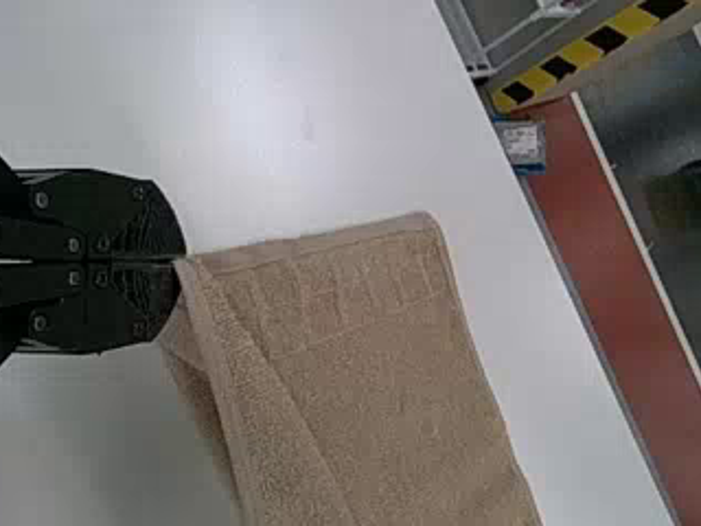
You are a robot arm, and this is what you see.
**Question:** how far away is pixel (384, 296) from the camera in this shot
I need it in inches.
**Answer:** Around 13.4 inches.

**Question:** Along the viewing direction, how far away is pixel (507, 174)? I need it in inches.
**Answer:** Around 19.4 inches.

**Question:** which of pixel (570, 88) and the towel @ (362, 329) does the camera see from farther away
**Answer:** Pixel (570, 88).

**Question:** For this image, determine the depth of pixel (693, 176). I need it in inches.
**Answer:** Around 145.9 inches.

